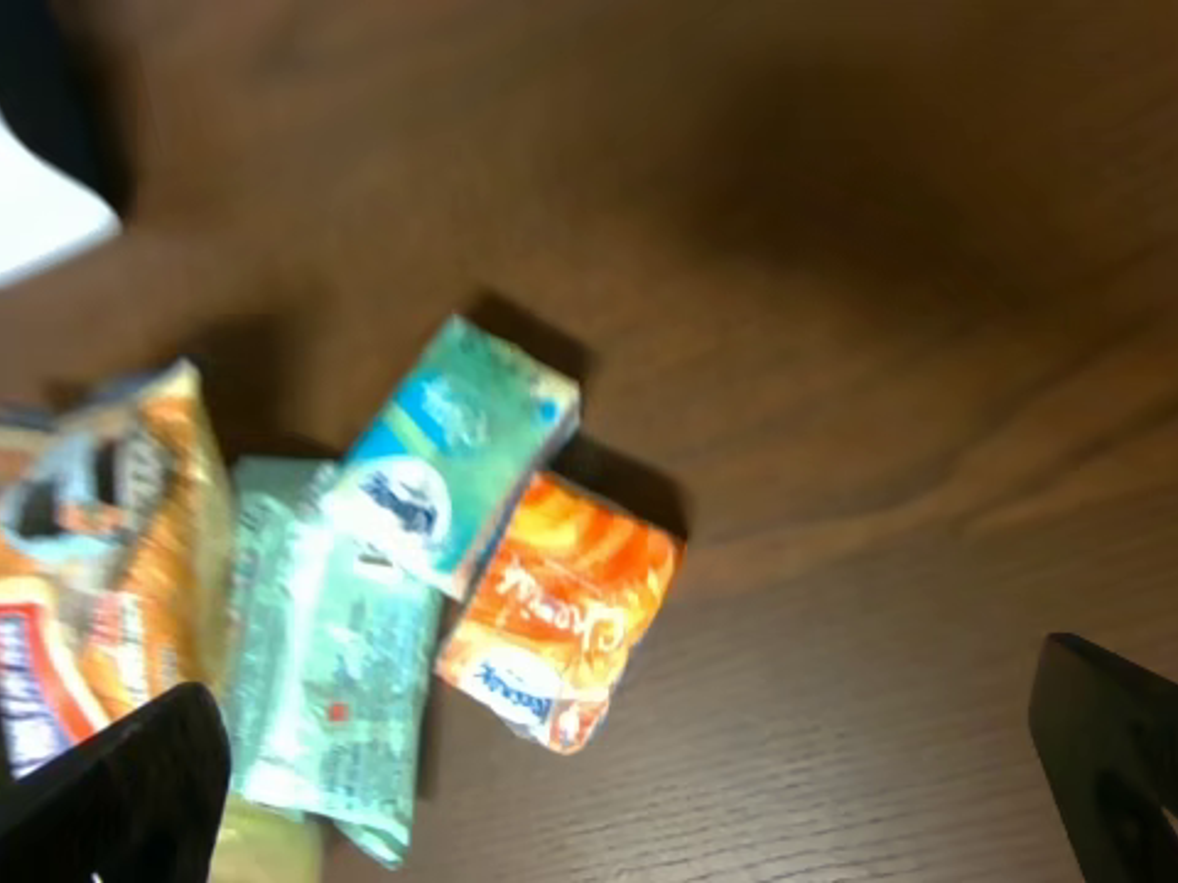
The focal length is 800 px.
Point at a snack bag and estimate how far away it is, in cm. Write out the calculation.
Position in the image: (577, 575)
Endpoints: (505, 716), (610, 511)
Apparent size = sqrt((610 - 505)^2 + (716 - 511)^2) = 230 px
Physical size ≈ 7.0 cm
Depth = focal length * physical size / apparent size = 800 * 7.0 / 230 = 24.3 cm
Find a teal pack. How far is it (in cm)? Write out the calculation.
Position in the image: (479, 413)
Endpoints: (387, 555), (519, 352)
Apparent size = sqrt((519 - 387)^2 + (555 - 352)^2) = 242 px
Physical size ≈ 7.5 cm
Depth = focal length * physical size / apparent size = 800 * 7.5 / 242 = 24.8 cm
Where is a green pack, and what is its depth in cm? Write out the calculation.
Position in the image: (339, 621)
Endpoints: (233, 658), (427, 666)
Apparent size = sqrt((427 - 233)^2 + (666 - 658)^2) = 194 px
Physical size ≈ 6.0 cm
Depth = focal length * physical size / apparent size = 800 * 6.0 / 194 = 24.7 cm
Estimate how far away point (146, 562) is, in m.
0.231
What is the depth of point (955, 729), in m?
0.238
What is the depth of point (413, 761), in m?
0.259
